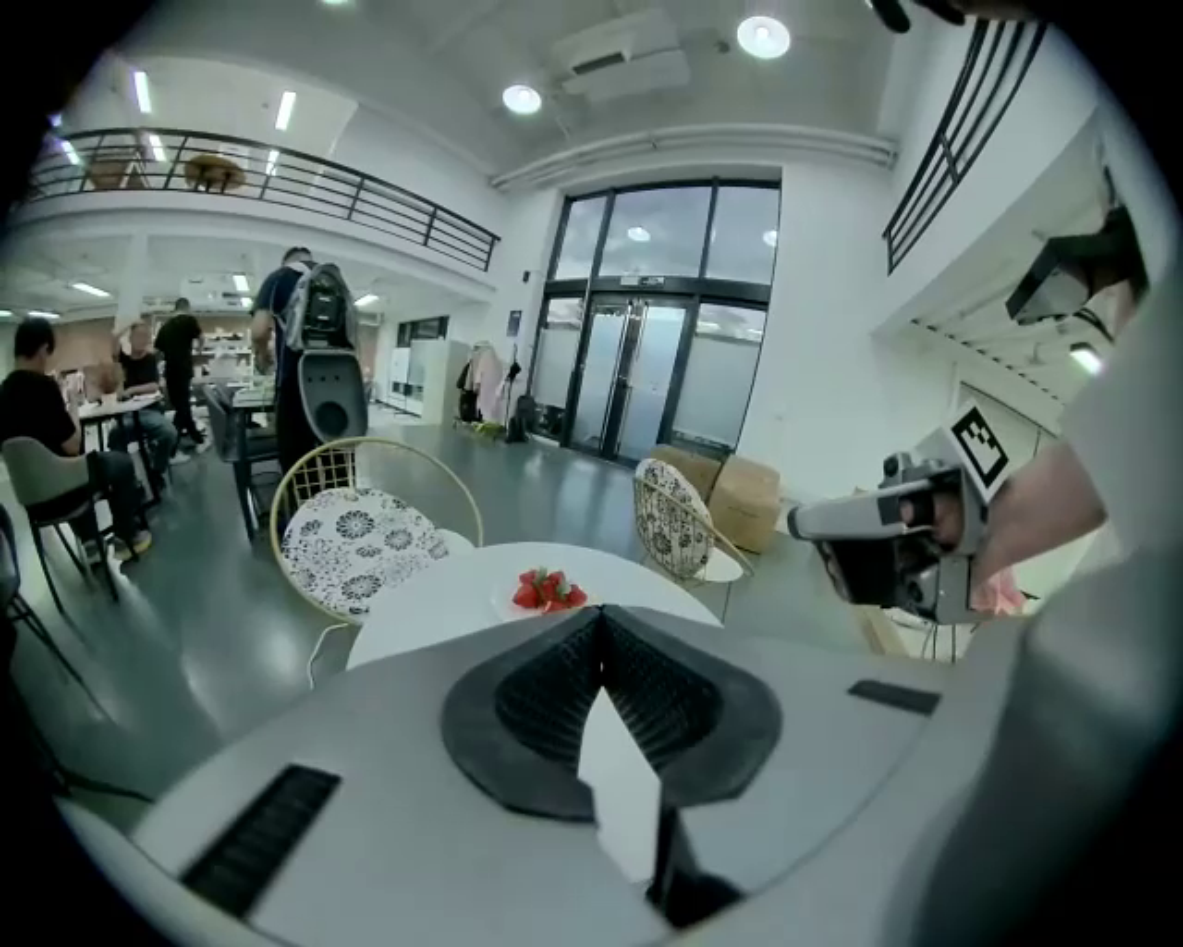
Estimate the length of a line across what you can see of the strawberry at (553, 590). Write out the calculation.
Actual size ≈ 9.1 cm
Edges: (516, 590), (581, 590)
Size in pixels = 581 - 516 = 65 px
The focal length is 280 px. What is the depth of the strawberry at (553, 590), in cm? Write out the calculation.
Distance from the camera = focal length * actual size / size in pixels = 280 * 9.1 / 65 = 39.2 cm
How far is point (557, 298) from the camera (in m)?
4.21
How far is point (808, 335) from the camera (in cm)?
248.6
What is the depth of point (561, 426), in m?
4.44
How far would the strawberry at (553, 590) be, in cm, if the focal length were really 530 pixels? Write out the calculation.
Distance from the camera = focal length * actual size / size in pixels = 530 * 9.1 / 65 = 74.2 cm
